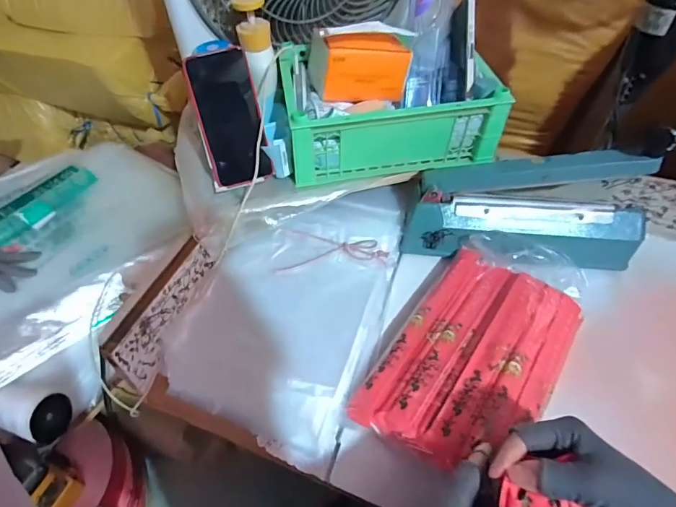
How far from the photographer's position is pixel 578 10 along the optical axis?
33.24 inches

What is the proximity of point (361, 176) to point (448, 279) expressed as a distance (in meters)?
0.185

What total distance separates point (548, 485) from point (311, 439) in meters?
0.226

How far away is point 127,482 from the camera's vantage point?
68.2 centimetres

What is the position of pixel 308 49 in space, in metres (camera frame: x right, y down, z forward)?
(-0.047, -0.312, 0.626)

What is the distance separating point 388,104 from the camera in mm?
607

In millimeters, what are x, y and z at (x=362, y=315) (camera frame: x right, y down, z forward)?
(29, 77, 520)

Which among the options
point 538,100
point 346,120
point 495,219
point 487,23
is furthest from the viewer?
point 538,100

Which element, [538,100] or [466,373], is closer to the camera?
[466,373]

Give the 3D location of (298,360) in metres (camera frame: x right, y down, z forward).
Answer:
(-0.049, 0.129, 0.490)

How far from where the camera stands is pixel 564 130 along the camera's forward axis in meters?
1.092

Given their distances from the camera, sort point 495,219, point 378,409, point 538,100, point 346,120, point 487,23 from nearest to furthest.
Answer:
point 378,409 → point 346,120 → point 495,219 → point 487,23 → point 538,100

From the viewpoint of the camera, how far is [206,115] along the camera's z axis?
506mm

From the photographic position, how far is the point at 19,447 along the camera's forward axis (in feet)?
1.751

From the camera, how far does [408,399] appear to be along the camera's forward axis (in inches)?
17.57

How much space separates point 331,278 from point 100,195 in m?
0.559

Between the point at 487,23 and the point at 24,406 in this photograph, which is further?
the point at 487,23

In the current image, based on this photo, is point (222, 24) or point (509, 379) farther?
point (222, 24)

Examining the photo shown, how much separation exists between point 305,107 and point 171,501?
82.1 cm

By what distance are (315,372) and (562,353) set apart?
0.283 meters

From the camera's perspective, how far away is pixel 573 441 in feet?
1.150

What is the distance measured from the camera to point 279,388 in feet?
1.545

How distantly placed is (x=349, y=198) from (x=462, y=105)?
0.639 ft
